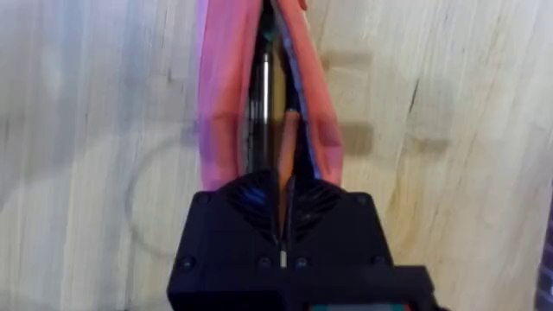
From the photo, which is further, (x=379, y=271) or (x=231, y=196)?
(x=231, y=196)

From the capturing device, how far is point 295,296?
0.094 m

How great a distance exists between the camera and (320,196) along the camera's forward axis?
14.8 cm

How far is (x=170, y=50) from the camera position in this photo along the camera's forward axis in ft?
0.861

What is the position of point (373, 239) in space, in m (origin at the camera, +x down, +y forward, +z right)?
(0.034, 0.122, 0.036)

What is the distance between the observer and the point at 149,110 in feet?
0.883

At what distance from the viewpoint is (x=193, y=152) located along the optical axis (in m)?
0.277

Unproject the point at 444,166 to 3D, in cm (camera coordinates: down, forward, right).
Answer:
(1.4, 29.3, 15.2)

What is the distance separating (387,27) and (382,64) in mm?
31

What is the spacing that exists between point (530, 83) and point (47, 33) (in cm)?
41.6

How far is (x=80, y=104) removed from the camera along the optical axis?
265 mm

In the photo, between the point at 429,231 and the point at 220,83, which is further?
the point at 429,231

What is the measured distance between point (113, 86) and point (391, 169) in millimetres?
253

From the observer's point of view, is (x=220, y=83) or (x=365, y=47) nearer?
(x=220, y=83)

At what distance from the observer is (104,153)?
0.272 m

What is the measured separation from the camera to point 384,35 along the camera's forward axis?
271 millimetres

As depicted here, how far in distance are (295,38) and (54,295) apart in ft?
1.026
